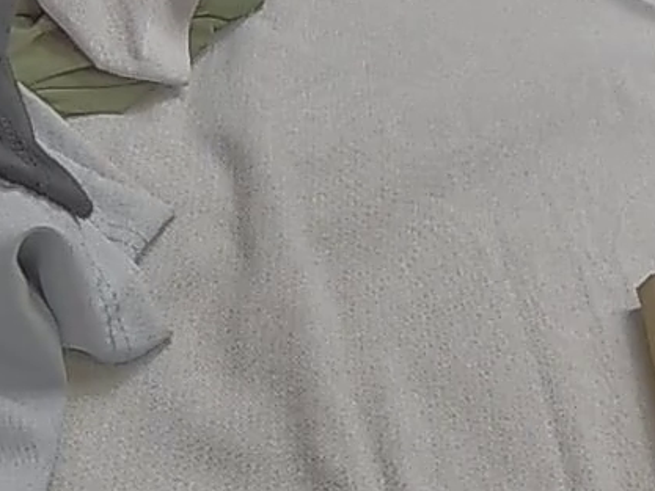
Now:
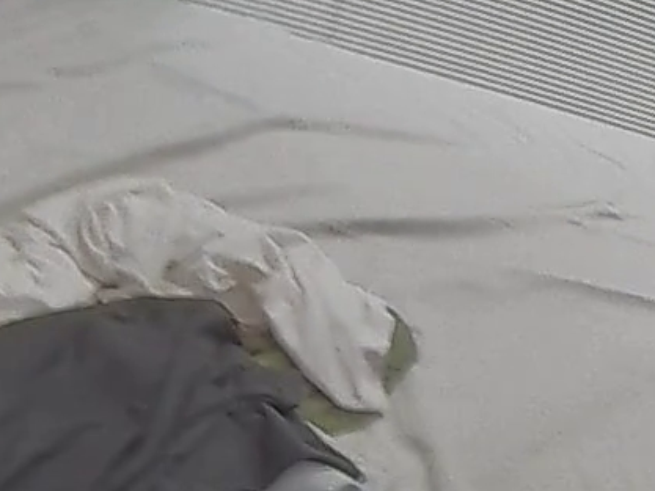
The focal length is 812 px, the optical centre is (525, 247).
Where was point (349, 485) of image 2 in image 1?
[48, 229]
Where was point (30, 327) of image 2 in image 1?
out of view
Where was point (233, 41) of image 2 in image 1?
out of view
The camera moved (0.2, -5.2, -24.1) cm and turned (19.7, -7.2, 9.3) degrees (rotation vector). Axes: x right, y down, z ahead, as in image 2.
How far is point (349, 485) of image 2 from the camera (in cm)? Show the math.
Same point in image 1: (48, 229)
Lens distortion: too large to triangulate
Depth by eye ≈ 43.3 cm
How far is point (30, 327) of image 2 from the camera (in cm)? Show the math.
Same point in image 1: out of view, so can't triangulate
Depth by eye ≈ 42.2 cm
